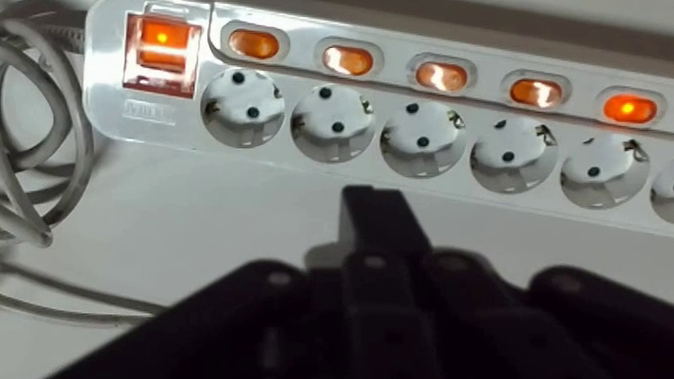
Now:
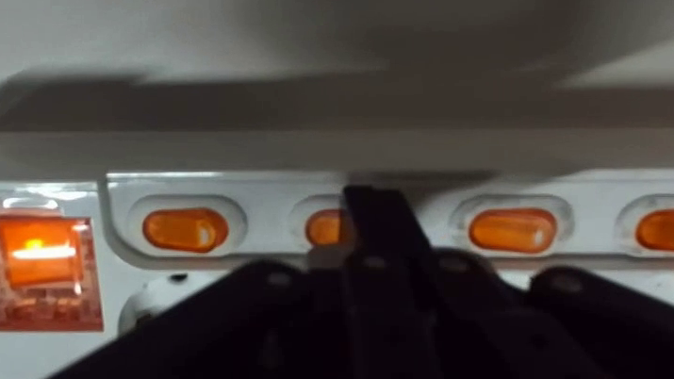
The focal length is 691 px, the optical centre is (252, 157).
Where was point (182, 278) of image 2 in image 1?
[240, 80]
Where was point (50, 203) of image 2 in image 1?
[179, 13]
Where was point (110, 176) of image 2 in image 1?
[216, 4]
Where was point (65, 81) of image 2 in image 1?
out of view
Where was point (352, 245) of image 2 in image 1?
on the gripper
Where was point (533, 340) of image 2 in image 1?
on the gripper
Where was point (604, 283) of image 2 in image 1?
on the gripper
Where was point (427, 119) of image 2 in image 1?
[406, 10]
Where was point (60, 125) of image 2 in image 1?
out of view
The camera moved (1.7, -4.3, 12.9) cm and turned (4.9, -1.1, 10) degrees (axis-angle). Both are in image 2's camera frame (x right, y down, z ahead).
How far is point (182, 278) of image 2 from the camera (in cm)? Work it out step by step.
Same point in image 1: (240, 80)
Lens distortion: small
Without the rotation = (240, 80) rotated by (-4.9, 1.1, -10) degrees = (245, 141)
Shift in y = 141 - 278 = -137 px
Pixels from centre = 141 - 157 = -16 px
Depth = (focal length * move down - pixels from centre * move ahead) / shift = (691 * (-4.3) - (-16) * 12.9) / (-137) = (-2971.3 - (-206.4)) / (-137) = -2764.9 / (-137) = 20.2 cm
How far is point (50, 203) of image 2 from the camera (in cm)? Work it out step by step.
Same point in image 1: (179, 13)
Lens distortion: small
Without the rotation = (179, 13) rotated by (-4.9, 1.1, -10) degrees = (175, 87)
Shift in x = 175 - 50 = 125 px
Pixels from centre = 175 - 252 = -77 px
Depth = (focal length * move right - pixels from centre * move ahead) / shift = (691 * 1.7 - (-77) * 12.9) / 125 = (1174.7 - (-993.3)) / 125 = 2168 / 125 = 17.3 cm
